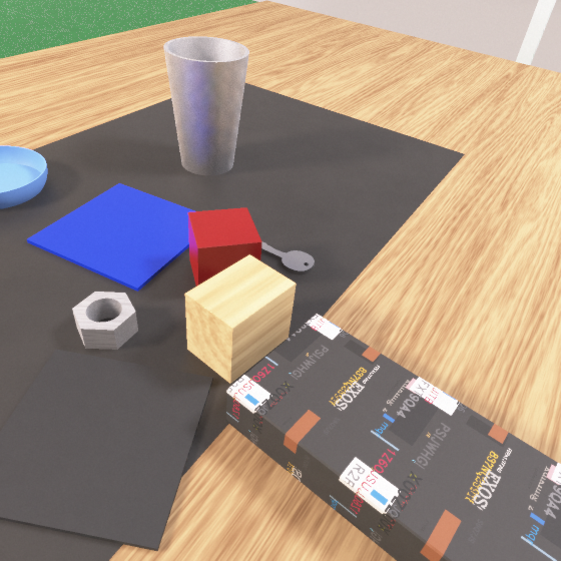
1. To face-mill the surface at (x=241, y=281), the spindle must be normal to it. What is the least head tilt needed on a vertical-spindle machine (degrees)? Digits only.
0
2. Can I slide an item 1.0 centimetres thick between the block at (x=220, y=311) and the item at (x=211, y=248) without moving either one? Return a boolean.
true
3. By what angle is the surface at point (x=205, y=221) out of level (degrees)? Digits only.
0
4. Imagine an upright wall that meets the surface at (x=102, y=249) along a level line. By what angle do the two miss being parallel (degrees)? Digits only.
90
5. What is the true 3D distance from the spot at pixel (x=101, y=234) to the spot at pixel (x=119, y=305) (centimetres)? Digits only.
9.4
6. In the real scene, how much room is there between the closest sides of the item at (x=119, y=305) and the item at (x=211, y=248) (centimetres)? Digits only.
4.6
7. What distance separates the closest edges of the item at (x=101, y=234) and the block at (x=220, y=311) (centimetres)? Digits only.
6.2
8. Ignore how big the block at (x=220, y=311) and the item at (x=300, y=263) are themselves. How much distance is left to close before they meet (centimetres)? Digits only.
5.1
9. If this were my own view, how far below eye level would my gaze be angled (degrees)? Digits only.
40
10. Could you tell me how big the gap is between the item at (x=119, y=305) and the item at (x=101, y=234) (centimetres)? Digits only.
2.1
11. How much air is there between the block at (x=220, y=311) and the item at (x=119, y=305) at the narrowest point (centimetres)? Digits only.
3.5
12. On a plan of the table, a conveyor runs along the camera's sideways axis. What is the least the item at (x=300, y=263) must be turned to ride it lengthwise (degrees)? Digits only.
32
